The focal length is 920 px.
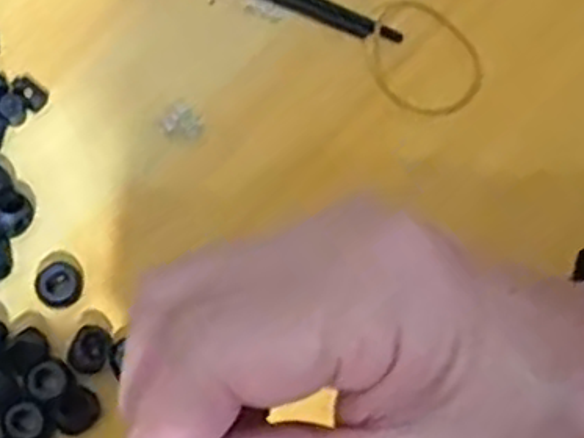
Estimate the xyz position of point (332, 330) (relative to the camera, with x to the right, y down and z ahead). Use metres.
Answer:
(0.008, 0.023, 0.194)

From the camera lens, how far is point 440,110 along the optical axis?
0.388 m

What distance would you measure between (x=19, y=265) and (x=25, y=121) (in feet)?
0.190

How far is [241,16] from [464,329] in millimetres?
219

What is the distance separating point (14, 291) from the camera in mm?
338

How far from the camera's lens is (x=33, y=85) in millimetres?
357

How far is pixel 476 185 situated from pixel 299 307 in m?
0.196

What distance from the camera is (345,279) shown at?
0.643 feet

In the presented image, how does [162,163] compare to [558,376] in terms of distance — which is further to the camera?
[162,163]

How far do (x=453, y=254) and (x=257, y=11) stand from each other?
0.683 ft

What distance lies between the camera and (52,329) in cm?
33.6

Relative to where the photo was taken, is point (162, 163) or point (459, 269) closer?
point (459, 269)

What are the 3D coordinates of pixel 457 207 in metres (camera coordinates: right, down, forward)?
(0.063, -0.004, 0.370)

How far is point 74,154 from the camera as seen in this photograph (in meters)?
0.354

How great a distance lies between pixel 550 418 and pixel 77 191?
0.208m

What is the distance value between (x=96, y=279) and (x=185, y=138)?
0.065 meters

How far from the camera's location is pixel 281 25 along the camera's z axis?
15.10 inches

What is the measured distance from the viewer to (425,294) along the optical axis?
0.195m

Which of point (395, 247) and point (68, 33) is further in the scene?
point (68, 33)

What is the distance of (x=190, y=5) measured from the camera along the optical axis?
37.7cm

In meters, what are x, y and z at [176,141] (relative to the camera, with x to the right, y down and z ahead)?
(-0.045, -0.030, 0.358)
